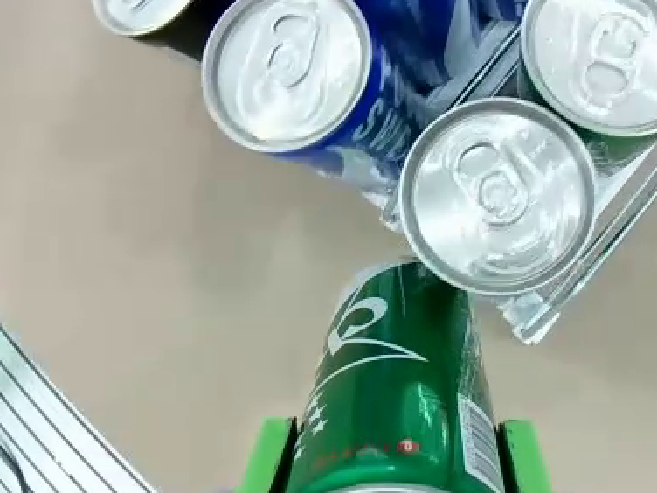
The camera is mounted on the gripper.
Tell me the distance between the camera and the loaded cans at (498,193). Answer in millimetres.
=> 157 mm
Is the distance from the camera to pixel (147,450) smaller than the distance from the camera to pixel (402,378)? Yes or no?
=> No
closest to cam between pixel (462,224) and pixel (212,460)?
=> Pixel (462,224)
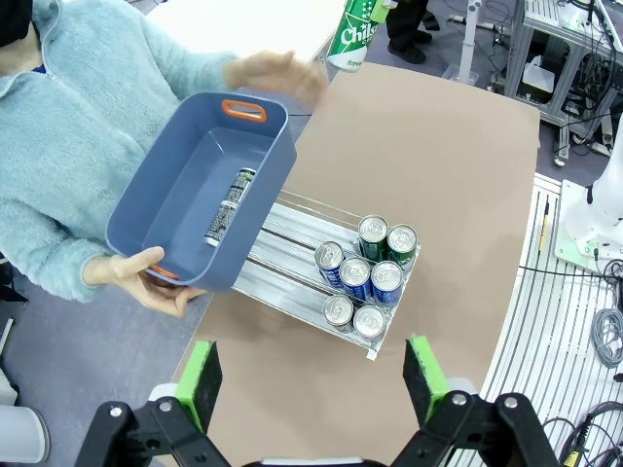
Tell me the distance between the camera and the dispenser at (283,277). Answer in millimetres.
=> 735 mm
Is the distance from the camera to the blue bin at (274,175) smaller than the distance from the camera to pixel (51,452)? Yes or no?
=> Yes
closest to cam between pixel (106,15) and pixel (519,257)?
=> Pixel (106,15)
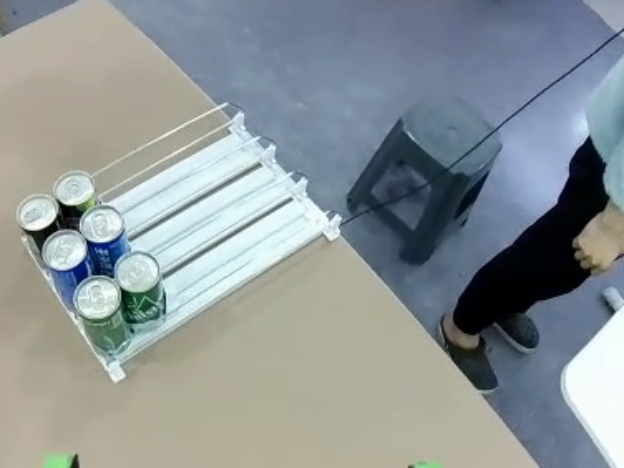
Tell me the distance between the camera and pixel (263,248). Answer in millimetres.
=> 827 mm
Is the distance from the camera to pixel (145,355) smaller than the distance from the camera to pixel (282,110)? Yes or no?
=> Yes
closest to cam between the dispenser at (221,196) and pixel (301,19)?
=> The dispenser at (221,196)
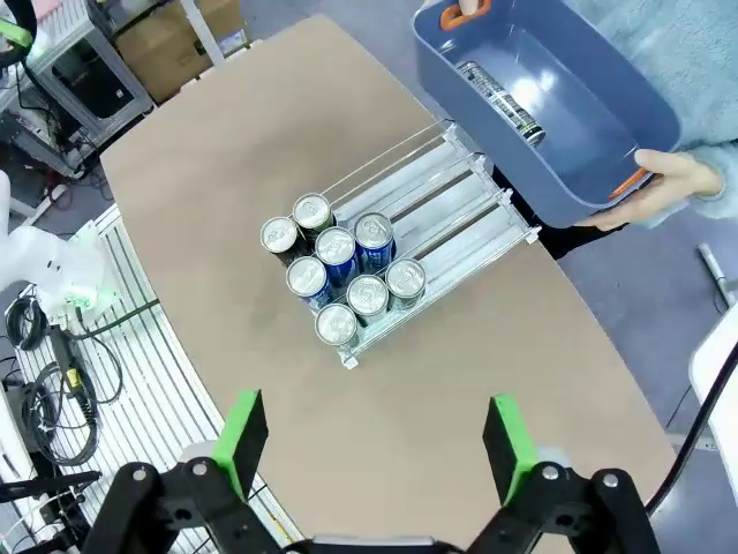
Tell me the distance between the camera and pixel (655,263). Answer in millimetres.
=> 1550 mm
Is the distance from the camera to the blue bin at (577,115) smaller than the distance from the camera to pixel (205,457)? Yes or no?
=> No
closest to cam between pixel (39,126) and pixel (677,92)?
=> Pixel (677,92)
